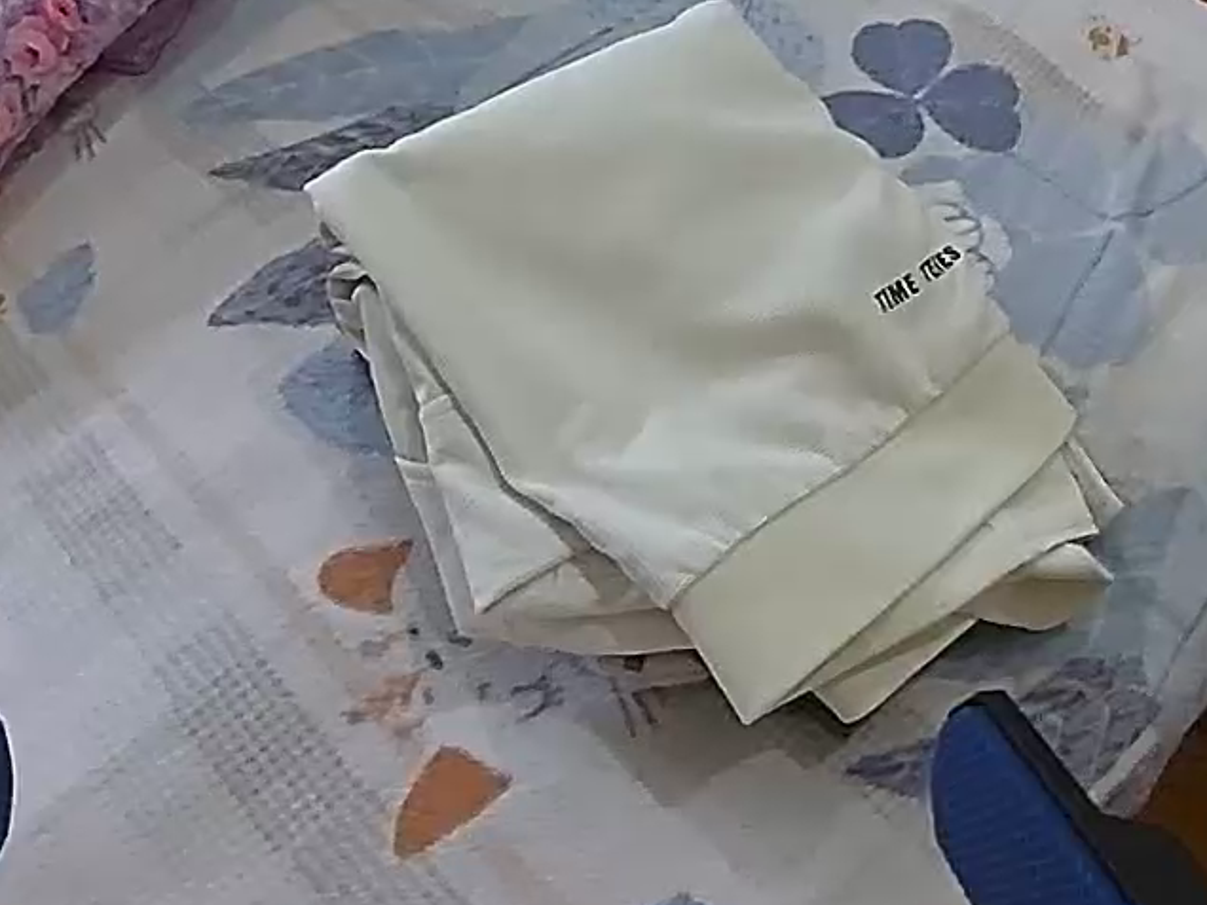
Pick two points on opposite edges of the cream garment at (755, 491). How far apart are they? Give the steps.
Real size ~ 35.3 cm
Endpoints: (566, 60), (858, 724)
Apparent size = sqrt((858 - 566)**2 + (724 - 60)**2) = 725 px
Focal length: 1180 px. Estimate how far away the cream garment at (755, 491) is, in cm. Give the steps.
Distance from the camera = focal length * real size / apparent size = 1180 * 35.3 / 725 = 57.5 cm
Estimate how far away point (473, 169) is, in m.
0.559
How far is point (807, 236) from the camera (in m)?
0.556
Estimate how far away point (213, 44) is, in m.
0.892
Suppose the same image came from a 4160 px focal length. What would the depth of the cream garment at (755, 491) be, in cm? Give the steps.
Distance from the camera = focal length * real size / apparent size = 4160 * 35.3 / 725 = 202.5 cm
